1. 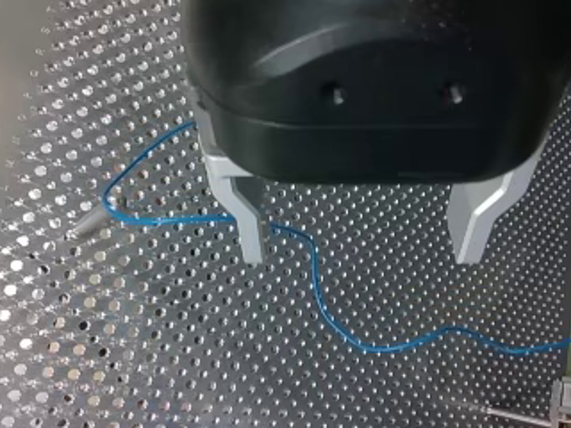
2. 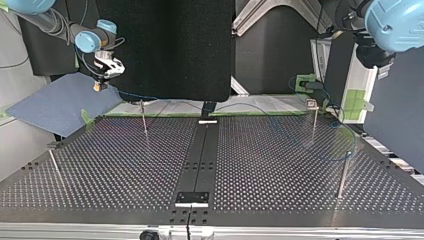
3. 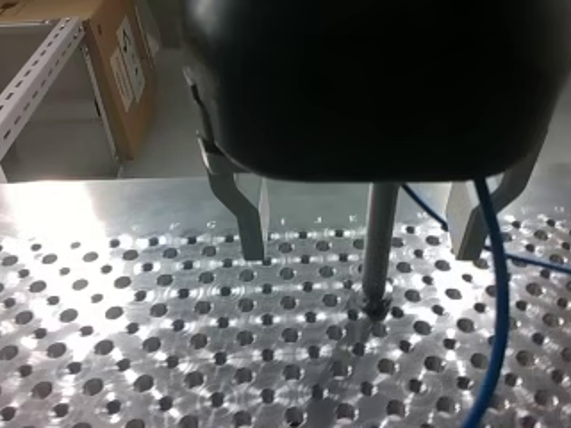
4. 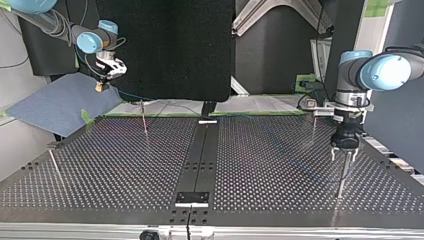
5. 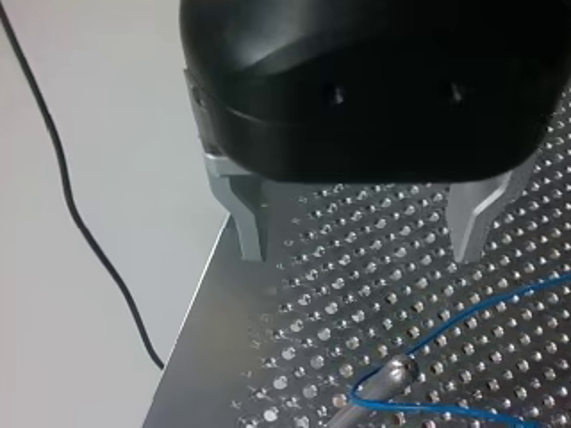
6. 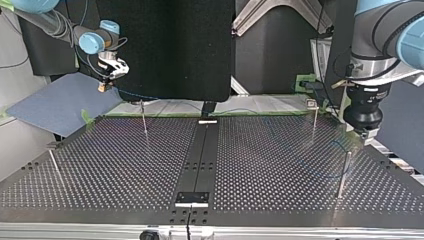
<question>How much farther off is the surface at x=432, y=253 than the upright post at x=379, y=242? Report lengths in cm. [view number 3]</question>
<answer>5.1</answer>
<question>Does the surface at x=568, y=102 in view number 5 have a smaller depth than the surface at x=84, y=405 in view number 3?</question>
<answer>No</answer>
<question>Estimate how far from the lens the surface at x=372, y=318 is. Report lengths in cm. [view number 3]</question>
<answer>24.7</answer>
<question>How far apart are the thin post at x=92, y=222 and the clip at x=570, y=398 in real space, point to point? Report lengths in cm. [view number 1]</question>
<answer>61.3</answer>
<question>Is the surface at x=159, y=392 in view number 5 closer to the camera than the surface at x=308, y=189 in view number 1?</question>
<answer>Yes</answer>
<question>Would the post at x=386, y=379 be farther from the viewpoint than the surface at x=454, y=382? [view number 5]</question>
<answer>No</answer>
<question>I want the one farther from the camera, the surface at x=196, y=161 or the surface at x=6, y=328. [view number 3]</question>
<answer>surface at x=196, y=161</answer>
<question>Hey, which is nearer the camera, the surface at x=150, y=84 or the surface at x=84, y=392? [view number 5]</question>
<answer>surface at x=84, y=392</answer>
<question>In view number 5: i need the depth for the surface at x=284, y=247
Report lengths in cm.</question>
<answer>40.0</answer>
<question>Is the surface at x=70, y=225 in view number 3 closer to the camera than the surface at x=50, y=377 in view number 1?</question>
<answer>Yes</answer>
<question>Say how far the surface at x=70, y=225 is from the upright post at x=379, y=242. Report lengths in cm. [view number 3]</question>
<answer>17.8</answer>
